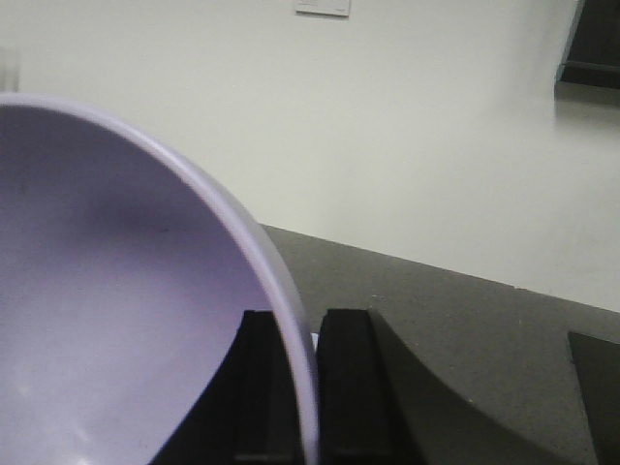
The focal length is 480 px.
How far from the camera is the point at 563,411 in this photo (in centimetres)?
50.1

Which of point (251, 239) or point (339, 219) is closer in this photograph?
point (251, 239)

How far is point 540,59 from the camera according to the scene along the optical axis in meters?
0.647

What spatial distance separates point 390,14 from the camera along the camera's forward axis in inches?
27.46

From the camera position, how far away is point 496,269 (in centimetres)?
75.3

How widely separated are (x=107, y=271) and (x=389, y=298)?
55.8cm

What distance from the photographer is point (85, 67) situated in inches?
35.97

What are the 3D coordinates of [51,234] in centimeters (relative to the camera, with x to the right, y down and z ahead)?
(-7.7, 0.5, 14.4)

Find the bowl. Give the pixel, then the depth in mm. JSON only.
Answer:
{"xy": [117, 291], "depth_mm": 153}

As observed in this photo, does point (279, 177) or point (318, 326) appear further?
point (279, 177)

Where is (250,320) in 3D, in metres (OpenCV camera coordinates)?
(-0.013, 0.022, 0.105)

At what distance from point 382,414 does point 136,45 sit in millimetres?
913

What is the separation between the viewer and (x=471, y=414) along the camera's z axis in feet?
0.241

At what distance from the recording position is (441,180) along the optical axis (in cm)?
74.0

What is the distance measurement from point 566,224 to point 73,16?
90.9 cm

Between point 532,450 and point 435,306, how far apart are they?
62.4 centimetres

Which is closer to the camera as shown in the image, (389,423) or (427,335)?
(389,423)

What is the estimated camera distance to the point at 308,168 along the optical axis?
0.814 meters
